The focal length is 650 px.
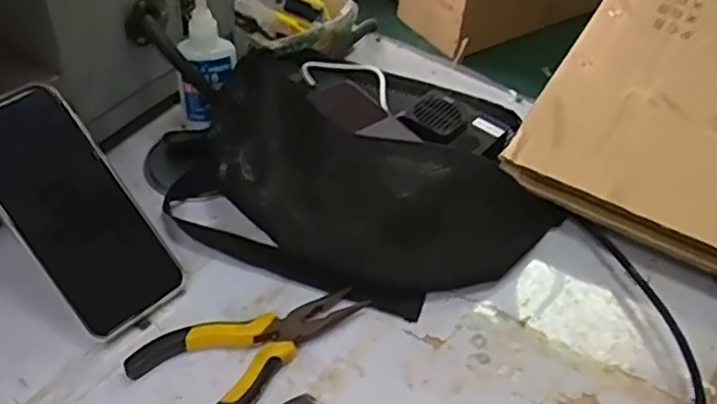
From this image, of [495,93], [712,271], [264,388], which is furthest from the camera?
[495,93]

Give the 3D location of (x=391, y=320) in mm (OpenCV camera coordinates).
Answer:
(22, 82, 443)

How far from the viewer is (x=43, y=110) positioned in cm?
42.2

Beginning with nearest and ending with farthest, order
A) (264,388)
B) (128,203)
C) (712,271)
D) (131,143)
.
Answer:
1. (264,388)
2. (128,203)
3. (712,271)
4. (131,143)

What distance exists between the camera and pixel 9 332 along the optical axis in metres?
0.404

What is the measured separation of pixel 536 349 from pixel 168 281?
25.2 centimetres

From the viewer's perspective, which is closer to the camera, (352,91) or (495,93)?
(352,91)

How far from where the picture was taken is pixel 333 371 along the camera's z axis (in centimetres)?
41.1

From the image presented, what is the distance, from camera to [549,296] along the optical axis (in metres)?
0.471

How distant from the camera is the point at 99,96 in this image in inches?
18.92

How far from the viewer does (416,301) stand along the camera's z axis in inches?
17.76

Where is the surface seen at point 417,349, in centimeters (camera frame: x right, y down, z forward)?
(3.8, 9.8, 42.9)

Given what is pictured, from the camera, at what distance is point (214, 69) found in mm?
526

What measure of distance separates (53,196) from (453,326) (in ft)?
0.914

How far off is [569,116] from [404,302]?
237 mm

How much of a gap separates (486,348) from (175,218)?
0.244 meters

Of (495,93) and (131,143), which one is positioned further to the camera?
(495,93)

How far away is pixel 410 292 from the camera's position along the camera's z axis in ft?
1.484

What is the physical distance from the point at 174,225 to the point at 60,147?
0.097m

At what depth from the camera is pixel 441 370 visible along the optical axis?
418 millimetres

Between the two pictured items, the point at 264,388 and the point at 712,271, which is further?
the point at 712,271

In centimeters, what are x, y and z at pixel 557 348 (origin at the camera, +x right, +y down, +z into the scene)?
(13.2, 9.9, 44.0)

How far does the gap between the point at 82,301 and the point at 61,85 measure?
0.160m
